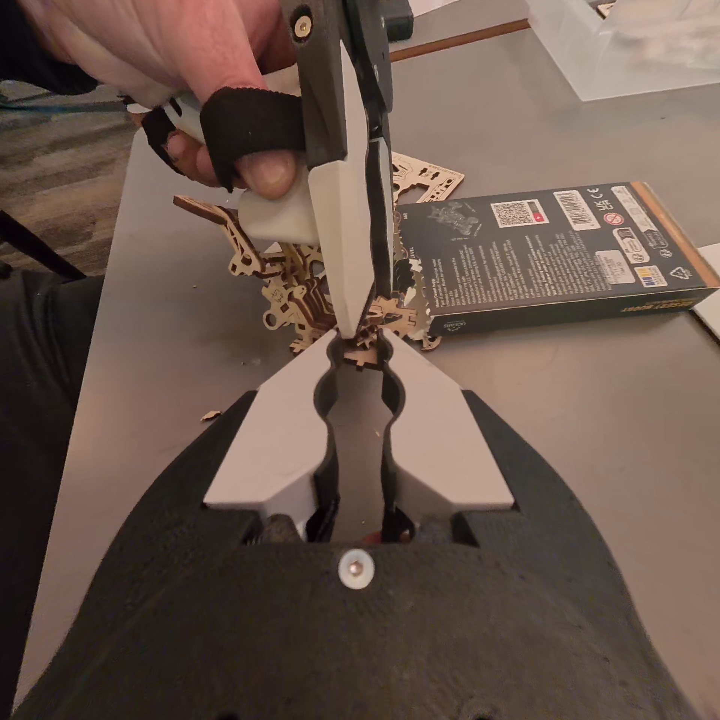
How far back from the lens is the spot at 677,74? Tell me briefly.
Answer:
The estimated depth of the spot at 677,74 from the camera is 270 millimetres.
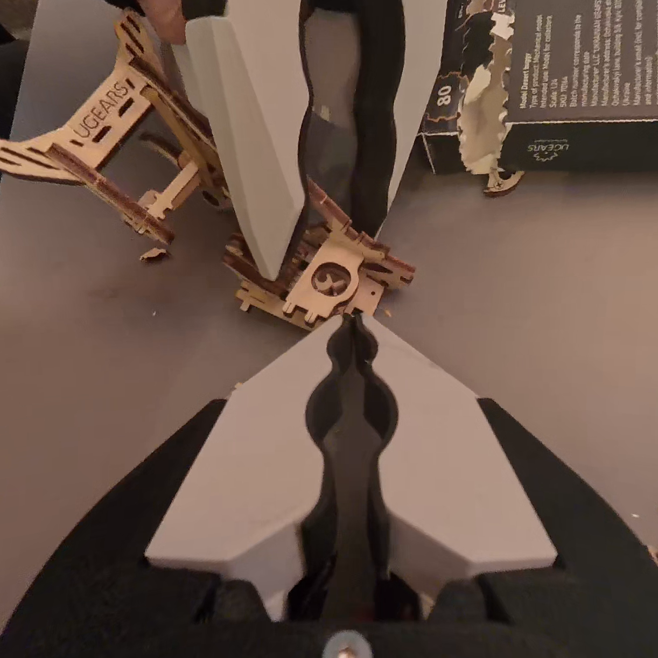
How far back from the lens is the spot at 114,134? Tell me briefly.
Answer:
The estimated depth of the spot at 114,134 from the camera is 131 millimetres.
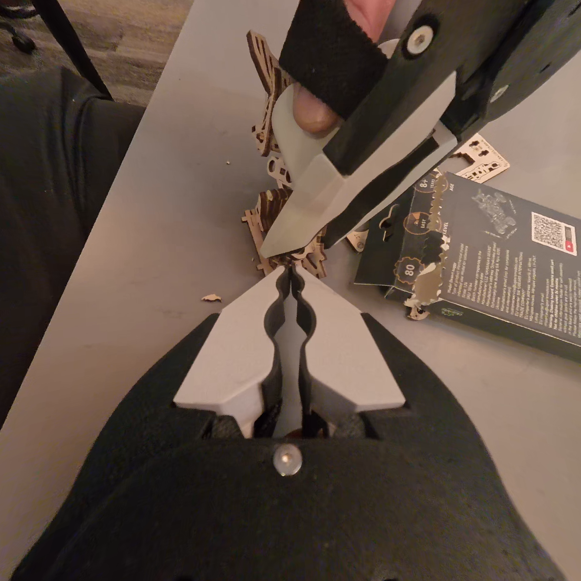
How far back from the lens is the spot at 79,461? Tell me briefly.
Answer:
The estimated depth of the spot at 79,461 from the camera is 128 millimetres.
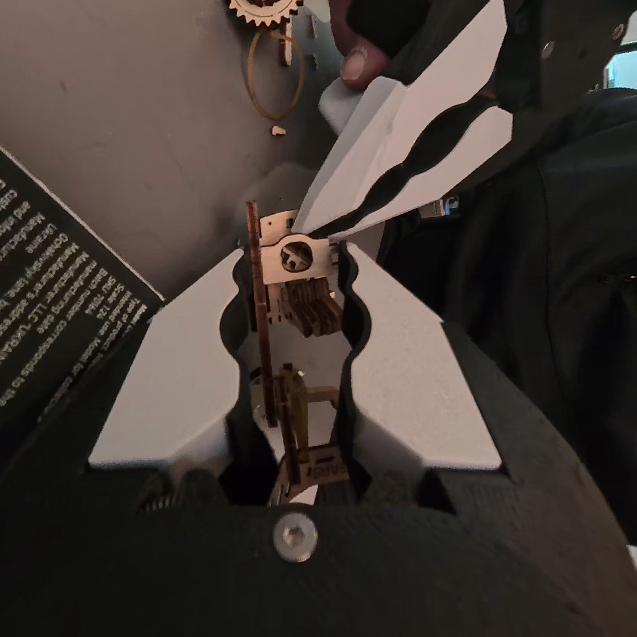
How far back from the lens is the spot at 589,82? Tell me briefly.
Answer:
The estimated depth of the spot at 589,82 from the camera is 153 millimetres.
